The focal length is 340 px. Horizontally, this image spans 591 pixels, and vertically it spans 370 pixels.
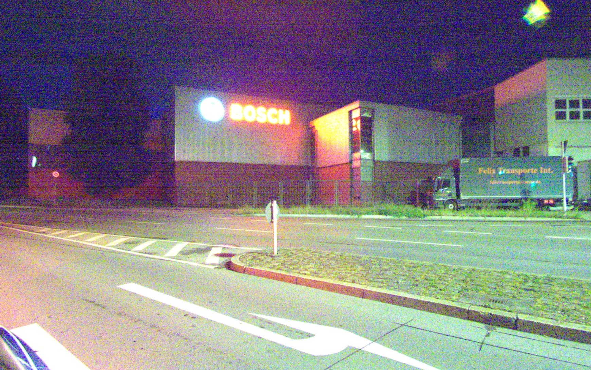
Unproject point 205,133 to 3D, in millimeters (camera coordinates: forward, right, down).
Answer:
(34753, -9229, -5184)

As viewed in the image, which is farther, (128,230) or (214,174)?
(214,174)

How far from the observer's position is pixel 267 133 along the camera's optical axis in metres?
37.8

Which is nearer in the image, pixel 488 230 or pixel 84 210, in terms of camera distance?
pixel 488 230

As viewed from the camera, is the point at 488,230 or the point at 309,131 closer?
the point at 488,230

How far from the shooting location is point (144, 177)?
46.7m

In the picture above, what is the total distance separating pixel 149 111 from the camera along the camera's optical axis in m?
40.3

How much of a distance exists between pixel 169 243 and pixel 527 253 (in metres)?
8.97

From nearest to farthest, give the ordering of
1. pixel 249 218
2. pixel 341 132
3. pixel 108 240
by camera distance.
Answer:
pixel 108 240, pixel 249 218, pixel 341 132

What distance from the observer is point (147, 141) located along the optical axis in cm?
4701

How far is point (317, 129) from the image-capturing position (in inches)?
1490

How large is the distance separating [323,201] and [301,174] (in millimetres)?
4667

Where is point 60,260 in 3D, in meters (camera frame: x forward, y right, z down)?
(7.43, -5.17, 1.60)

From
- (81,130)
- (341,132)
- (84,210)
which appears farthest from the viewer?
(81,130)

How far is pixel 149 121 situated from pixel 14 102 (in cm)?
2099

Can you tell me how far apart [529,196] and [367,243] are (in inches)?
786

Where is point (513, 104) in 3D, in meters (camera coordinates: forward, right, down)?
(30.38, 19.49, -7.01)

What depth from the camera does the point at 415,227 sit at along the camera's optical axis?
13.6 metres

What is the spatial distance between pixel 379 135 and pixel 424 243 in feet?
79.0

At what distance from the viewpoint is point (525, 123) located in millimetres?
28903

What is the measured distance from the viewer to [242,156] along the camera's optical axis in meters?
36.3

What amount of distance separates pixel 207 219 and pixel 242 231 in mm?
6310

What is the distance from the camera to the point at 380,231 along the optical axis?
12289 millimetres
